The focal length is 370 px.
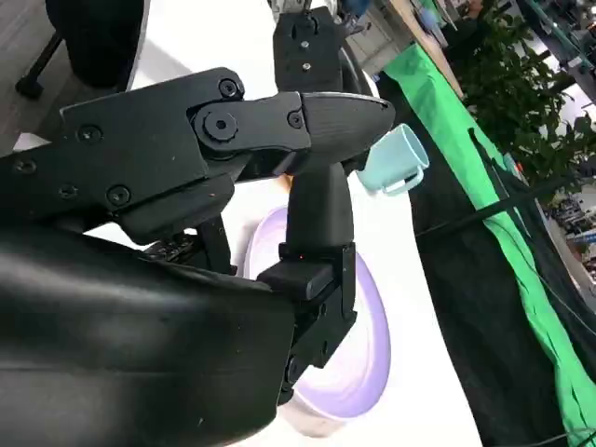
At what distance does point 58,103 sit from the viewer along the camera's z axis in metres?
0.855

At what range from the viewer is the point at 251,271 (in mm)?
266

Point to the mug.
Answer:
[393,159]

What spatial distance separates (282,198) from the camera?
13.86 inches

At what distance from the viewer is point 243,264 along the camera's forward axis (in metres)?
0.273
